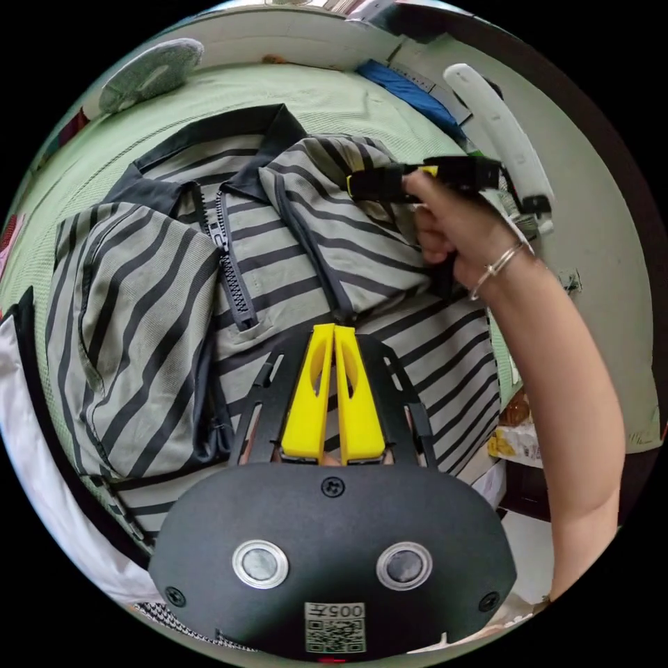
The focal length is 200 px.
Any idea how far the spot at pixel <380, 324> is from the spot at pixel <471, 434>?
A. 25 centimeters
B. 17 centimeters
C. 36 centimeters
A
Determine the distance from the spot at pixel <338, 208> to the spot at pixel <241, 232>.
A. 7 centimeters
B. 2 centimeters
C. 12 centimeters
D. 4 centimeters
C
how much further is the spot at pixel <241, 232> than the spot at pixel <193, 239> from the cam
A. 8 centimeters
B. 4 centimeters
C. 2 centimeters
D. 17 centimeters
B
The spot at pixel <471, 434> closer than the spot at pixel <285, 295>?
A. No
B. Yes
A
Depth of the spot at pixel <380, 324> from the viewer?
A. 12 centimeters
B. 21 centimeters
B
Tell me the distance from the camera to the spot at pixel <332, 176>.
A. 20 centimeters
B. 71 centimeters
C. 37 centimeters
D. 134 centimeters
A
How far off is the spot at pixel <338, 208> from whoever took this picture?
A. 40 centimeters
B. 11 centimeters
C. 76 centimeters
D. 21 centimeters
D
